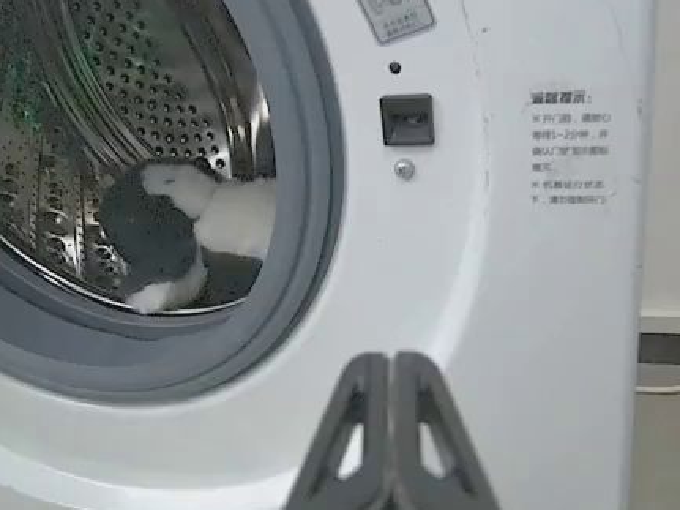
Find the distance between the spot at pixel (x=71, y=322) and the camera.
Estimated at 532 mm.
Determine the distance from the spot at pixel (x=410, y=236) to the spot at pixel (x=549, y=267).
They're about 67 mm apart.
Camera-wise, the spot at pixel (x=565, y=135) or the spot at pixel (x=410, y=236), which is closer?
That's the spot at pixel (x=565, y=135).
